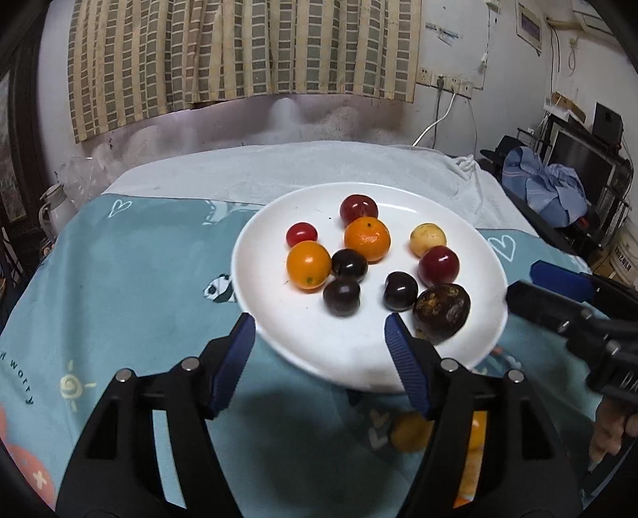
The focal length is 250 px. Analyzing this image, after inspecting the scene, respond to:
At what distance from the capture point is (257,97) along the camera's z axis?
789mm

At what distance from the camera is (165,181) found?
38.9 cm

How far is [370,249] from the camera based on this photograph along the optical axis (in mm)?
220

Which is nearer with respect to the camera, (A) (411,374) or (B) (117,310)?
(A) (411,374)

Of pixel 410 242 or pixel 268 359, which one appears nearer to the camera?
pixel 268 359

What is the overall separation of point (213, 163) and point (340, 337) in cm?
41.9

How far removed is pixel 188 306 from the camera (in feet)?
0.622

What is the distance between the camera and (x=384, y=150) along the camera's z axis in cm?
47.1

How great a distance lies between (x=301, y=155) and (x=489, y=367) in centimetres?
45.3

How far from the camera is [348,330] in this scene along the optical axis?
180 millimetres

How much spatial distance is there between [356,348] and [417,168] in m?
0.389

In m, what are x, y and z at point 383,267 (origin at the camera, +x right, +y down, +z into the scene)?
(0.063, 0.014, 0.233)

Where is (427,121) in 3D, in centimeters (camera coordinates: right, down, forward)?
(49.6, -60.5, 92.9)

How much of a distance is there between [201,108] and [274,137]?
0.333 metres

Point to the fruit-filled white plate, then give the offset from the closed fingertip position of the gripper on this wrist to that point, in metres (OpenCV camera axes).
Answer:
[279, 319], offset (-0.029, 0.015, 0.047)

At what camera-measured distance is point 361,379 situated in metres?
0.124

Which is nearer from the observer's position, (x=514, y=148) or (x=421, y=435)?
(x=421, y=435)

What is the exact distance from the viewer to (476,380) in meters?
0.065
